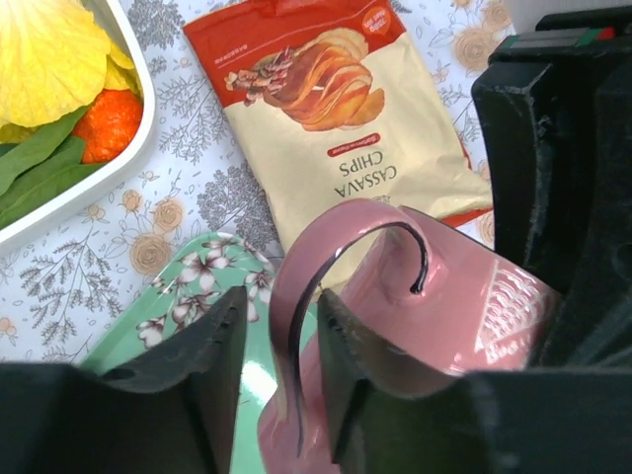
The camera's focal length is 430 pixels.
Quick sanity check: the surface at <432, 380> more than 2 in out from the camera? Yes.
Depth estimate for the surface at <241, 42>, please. Around 39 cm.
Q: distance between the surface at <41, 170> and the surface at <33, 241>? Around 10 cm.
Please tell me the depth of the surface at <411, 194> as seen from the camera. Around 38 cm.
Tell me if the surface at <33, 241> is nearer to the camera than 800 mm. Yes.
